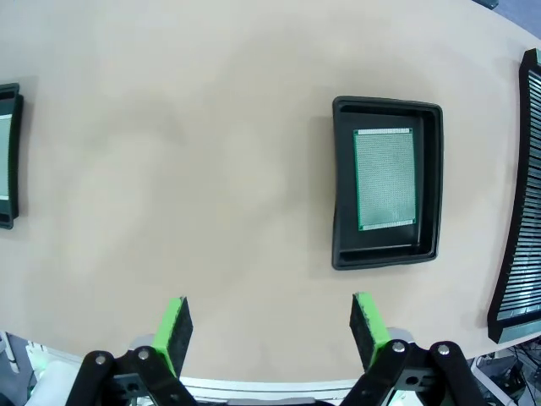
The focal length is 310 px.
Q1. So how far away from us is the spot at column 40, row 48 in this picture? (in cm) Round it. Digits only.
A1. 29

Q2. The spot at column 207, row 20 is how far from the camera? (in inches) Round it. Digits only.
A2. 12

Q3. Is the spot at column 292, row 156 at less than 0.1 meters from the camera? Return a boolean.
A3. False

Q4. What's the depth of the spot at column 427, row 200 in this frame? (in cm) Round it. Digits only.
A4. 35

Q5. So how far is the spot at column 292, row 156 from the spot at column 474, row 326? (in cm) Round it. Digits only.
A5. 41

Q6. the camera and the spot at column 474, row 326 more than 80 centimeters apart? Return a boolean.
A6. False

